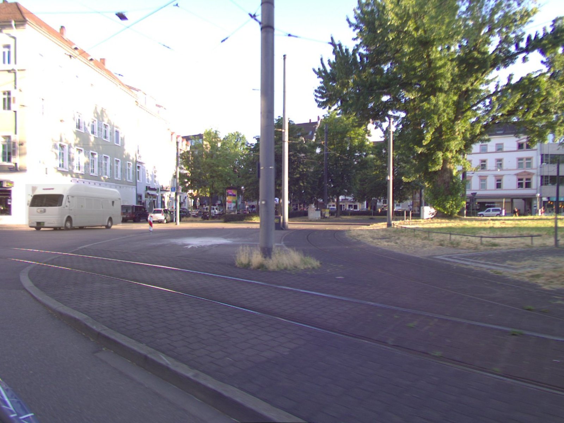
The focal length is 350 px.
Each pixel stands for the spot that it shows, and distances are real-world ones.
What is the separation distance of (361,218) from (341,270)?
3921 centimetres

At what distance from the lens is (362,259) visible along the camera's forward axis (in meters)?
11.4

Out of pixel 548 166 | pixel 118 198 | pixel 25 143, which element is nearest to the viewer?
pixel 25 143

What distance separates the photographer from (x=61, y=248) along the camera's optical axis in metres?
13.6

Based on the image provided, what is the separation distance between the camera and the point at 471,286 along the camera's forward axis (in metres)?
7.57

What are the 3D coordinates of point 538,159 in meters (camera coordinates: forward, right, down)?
(67.15, 48.39, -9.50)

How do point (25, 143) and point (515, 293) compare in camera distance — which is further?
point (25, 143)

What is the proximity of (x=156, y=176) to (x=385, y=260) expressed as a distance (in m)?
53.5

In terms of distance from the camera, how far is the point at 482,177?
234ft

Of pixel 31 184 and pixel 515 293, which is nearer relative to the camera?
pixel 515 293

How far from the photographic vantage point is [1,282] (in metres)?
7.55

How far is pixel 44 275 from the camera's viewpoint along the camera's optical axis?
27.8 feet

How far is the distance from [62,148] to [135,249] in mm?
28731

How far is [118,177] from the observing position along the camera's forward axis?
151ft

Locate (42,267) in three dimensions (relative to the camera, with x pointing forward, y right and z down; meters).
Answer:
(9.72, -6.68, 1.51)

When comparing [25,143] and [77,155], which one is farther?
[77,155]

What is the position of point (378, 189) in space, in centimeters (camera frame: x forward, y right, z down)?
(4793, 1306, -286)

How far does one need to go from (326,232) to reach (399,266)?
13265mm

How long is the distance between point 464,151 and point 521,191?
166ft

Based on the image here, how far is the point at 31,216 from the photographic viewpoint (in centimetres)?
3083

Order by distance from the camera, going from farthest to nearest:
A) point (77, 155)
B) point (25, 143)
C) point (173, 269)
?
point (77, 155) > point (25, 143) > point (173, 269)

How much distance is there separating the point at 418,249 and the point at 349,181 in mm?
31265

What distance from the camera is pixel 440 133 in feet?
88.3
